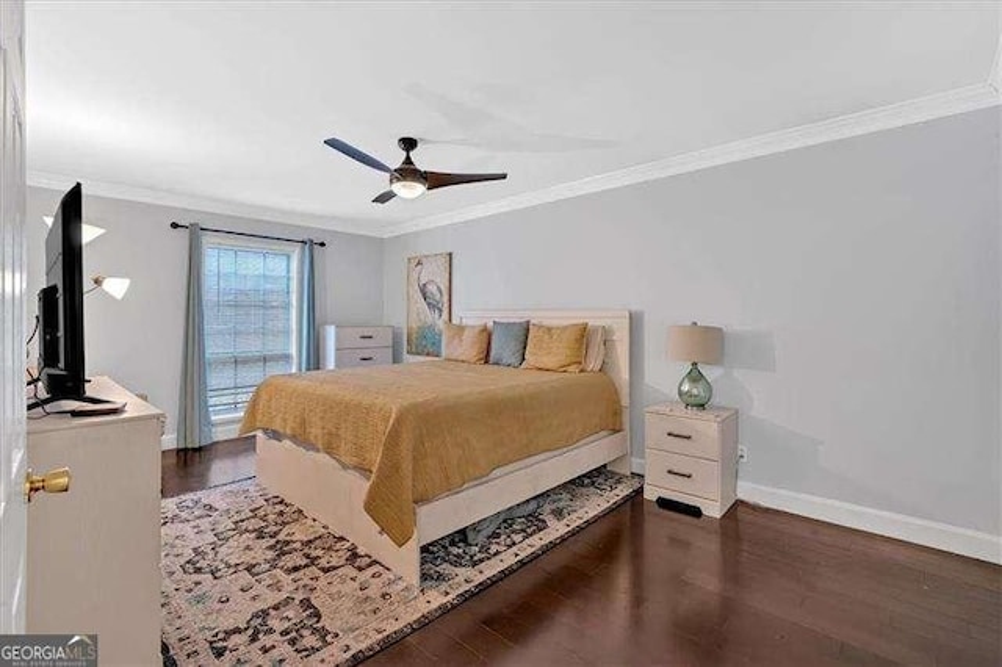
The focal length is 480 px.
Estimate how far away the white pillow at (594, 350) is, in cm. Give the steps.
Edges: (598, 324), (592, 372)
Real span ≈ 38.5 cm
Span in the image = sqrt((598 - 592)^2 + (372 - 324)^2) = 48 px
Depth = focal length * real span / span in the image = 480 * 38.5 / 48 = 385.0 cm
